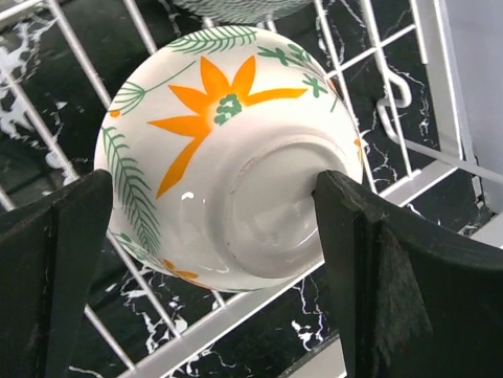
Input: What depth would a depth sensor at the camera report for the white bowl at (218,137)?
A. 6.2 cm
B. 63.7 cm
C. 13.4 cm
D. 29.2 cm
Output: C.
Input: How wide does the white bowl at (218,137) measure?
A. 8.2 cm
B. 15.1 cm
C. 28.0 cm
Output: A.
